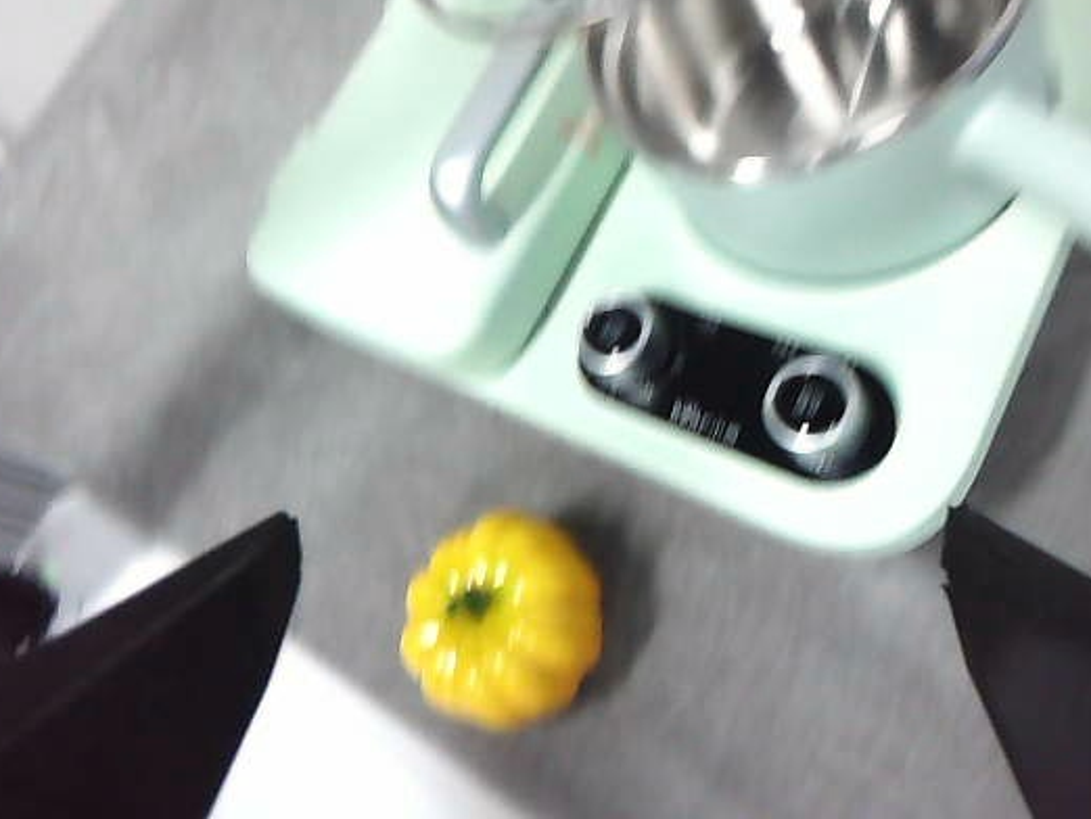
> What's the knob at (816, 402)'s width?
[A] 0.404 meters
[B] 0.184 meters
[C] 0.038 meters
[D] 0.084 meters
[C]
